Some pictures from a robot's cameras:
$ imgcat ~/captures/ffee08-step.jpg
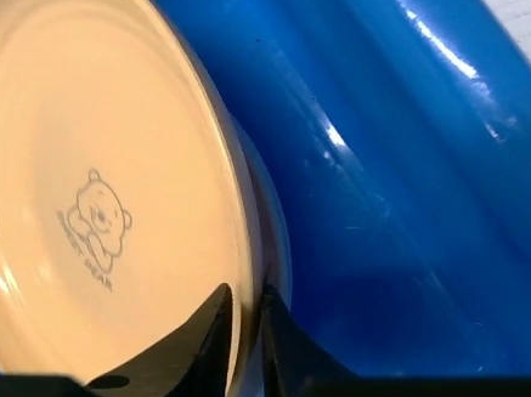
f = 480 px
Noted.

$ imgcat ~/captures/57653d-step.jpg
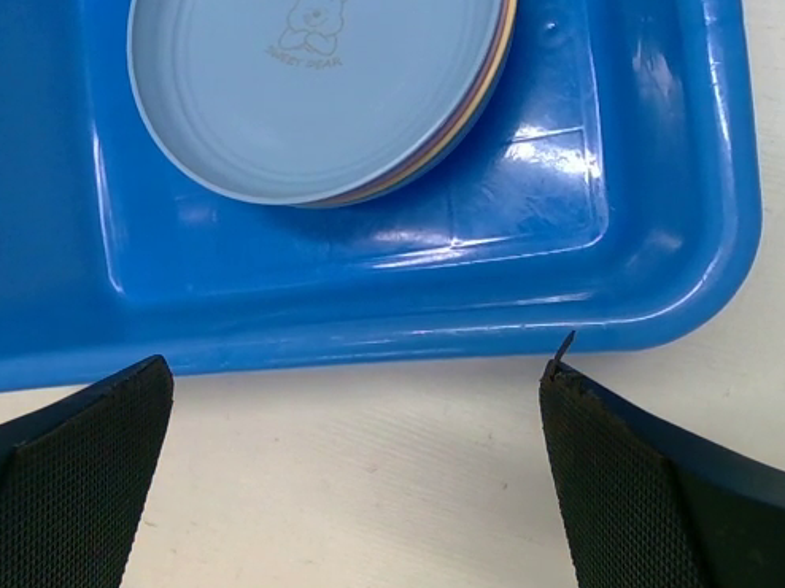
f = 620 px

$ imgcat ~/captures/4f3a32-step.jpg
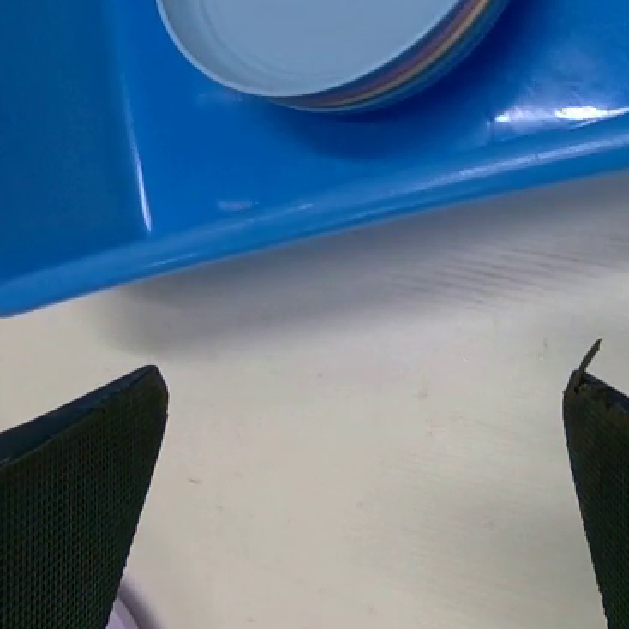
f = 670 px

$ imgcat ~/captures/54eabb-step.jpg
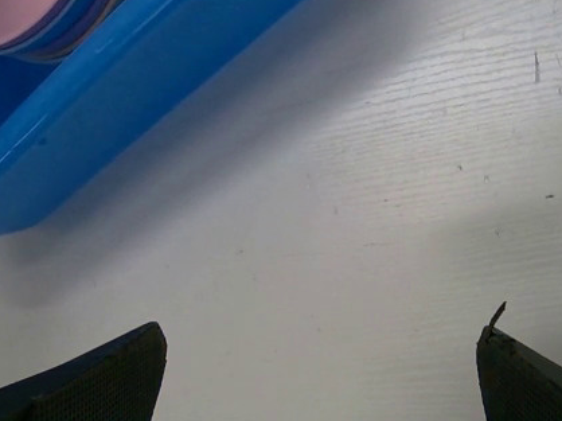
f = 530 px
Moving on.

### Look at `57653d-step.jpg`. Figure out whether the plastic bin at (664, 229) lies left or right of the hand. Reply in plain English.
For the plastic bin at (664, 229), it's right.

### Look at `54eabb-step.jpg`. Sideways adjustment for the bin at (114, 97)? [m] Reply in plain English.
It comes to 0.117 m left.

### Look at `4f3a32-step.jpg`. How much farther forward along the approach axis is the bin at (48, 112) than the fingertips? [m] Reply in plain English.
Approximately 0.260 m.

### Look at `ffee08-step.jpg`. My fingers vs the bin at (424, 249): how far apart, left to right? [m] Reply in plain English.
0.072 m right, roughly.

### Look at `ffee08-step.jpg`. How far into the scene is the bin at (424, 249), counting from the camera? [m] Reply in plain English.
Approximately 0.198 m.

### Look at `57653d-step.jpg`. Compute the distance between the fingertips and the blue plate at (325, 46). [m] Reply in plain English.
It's 0.253 m.

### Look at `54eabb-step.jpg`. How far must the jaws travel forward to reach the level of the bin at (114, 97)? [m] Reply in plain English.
0.170 m or so.

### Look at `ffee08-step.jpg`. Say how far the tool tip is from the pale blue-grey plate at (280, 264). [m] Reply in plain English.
Estimated at 0.038 m.

